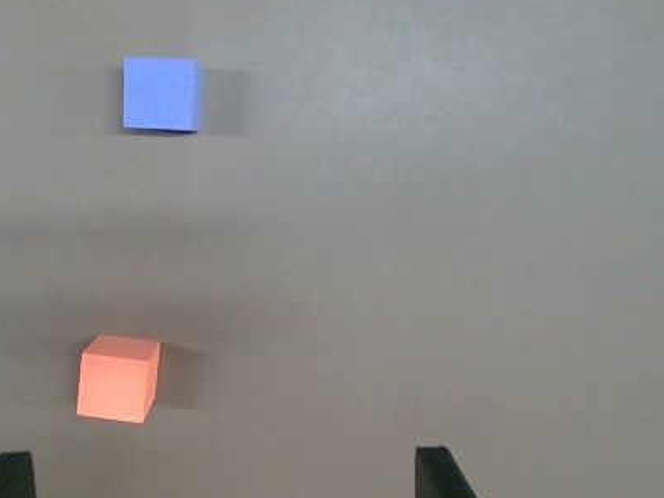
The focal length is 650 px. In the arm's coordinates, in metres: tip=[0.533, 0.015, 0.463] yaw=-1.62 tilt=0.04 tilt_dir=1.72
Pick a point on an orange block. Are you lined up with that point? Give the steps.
Orange block: at (119, 378)
Where the gripper would land: (272, 227)
Offset right in the image ≈ -0.138 m
Offset up in the image ≈ -0.129 m
Image right, in the arm's axes = (cos(yaw), sin(yaw)) = (cos(-1.62), sin(-1.62)) = (-0.049, -0.999)
Image up, in the arm's axes = (-sin(yaw), cos(yaw)) = (0.999, -0.049)
Move = offset right × image right + offset up × image up = -0.138 × (-0.049, -0.999) + (-0.129) × (0.999, -0.049) = (-0.122, 0.144) m
Goal = tip + move = (0.533, 0.015) + (-0.122, 0.144) = (0.411, 0.159) m
Length of the move = √((-0.122)² + 0.144²) = 0.189 m
Lined up (within 0.02 m)? 0.189 ≥ 0.02, so no
